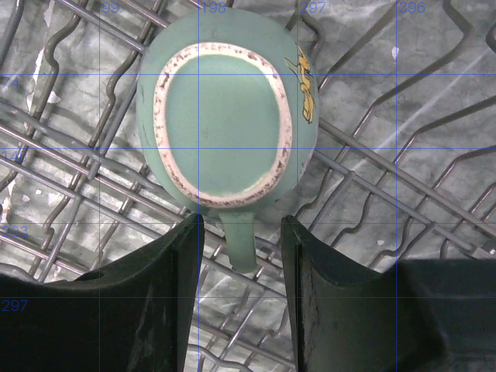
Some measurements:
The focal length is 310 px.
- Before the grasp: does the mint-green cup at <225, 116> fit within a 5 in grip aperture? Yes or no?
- Yes.
